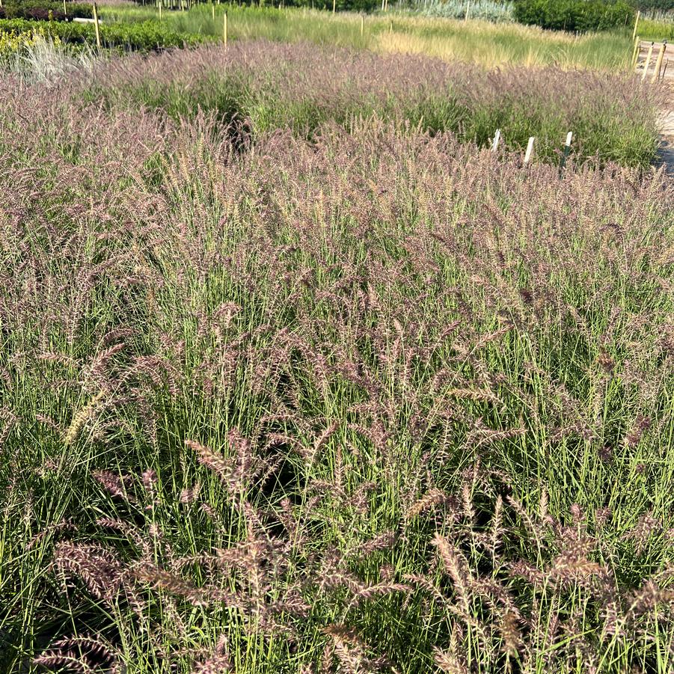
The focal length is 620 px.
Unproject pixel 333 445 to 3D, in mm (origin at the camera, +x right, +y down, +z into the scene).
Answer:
(-12, 348, 1988)

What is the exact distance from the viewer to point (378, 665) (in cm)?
132

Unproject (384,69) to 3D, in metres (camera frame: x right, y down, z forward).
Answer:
(0.61, -3.47, 8.02)

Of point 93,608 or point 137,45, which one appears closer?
point 93,608

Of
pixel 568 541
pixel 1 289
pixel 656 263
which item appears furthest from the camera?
pixel 656 263

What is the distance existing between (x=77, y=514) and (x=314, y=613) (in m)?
0.95

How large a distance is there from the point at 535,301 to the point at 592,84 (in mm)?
7171

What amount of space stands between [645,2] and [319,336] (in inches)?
2029

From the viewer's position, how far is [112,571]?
1.55 metres

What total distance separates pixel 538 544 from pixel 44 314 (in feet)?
5.48

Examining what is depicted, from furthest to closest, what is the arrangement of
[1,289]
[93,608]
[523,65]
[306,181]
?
[523,65], [306,181], [1,289], [93,608]

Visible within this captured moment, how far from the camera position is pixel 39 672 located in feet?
5.32

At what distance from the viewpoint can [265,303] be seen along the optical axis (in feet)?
8.44

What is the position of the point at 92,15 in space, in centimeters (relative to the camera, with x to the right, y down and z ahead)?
(-805, -1058, 2038)

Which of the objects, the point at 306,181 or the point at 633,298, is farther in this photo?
the point at 306,181

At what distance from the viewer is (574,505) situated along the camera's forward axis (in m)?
1.27

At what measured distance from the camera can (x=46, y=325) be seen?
2.01 meters

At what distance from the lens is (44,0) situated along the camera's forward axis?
20562 millimetres

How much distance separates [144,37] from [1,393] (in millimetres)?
11526

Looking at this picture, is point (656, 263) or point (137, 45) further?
point (137, 45)

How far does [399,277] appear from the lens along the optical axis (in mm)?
2709

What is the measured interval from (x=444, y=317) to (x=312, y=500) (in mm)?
1493

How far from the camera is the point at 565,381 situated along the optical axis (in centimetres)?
233
